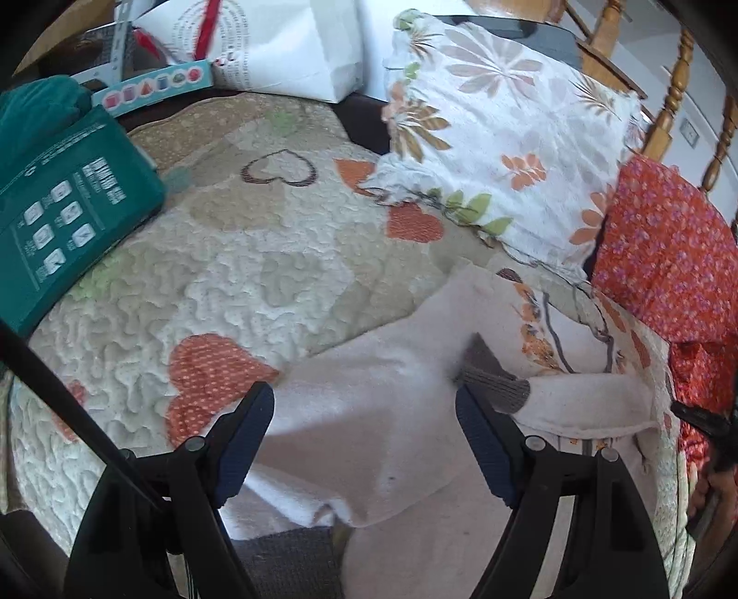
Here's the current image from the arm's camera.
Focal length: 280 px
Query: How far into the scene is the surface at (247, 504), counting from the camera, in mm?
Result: Close to 121 millimetres.
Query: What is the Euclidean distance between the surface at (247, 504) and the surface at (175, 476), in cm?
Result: 9.7 centimetres
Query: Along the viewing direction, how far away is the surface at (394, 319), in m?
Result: I'd estimate 0.268 metres.
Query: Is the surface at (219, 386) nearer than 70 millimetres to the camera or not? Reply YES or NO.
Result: NO
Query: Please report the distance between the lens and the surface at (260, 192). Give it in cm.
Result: Its depth is about 30.8 centimetres.
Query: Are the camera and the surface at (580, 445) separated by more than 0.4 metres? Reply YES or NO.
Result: NO
